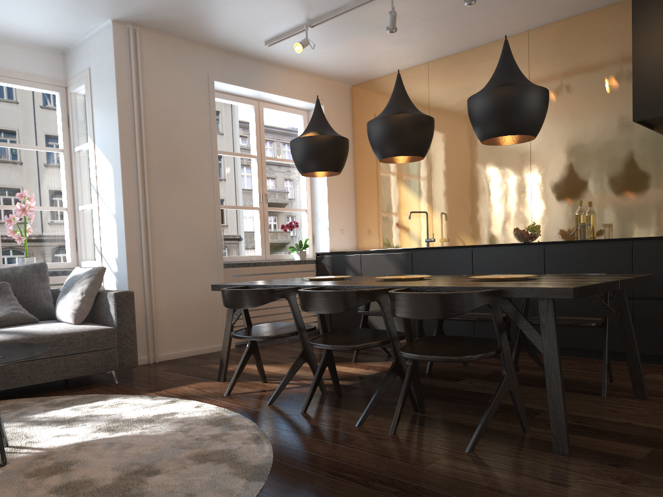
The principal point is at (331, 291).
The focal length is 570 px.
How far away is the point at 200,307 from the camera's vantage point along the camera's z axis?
5.18m

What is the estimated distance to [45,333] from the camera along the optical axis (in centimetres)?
372

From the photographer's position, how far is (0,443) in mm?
2434

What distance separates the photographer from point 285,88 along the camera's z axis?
19.3 ft

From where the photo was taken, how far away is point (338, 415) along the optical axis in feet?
9.93

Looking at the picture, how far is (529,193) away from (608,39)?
1356mm

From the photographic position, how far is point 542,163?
5.12m

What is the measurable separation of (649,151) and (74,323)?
178 inches

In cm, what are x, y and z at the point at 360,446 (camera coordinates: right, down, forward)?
(13, 68, 252)

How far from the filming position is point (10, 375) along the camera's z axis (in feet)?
11.6

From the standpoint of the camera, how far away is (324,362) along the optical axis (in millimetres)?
3262

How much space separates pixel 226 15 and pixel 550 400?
3.85 meters

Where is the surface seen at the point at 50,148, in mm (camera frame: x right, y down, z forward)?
(-2530, -1287, 5149)

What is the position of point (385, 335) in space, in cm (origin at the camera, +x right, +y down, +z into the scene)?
(29, 24, 306)

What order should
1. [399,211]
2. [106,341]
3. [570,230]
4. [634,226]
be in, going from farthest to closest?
[399,211], [570,230], [634,226], [106,341]

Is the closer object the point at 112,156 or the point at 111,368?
the point at 111,368

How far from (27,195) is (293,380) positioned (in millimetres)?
2854

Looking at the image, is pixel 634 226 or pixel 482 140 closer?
pixel 482 140

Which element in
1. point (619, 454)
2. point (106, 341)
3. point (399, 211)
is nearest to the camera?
point (619, 454)

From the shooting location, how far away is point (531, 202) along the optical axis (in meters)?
5.20

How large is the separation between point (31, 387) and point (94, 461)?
76.4 inches

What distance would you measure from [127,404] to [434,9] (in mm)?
3771

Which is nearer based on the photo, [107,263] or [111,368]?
[111,368]
